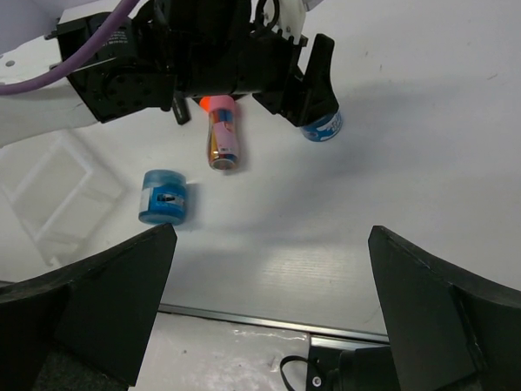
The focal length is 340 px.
* **the pink-capped distance along gripper axis:** 0.37 m
* **left or right the pink-capped:** left
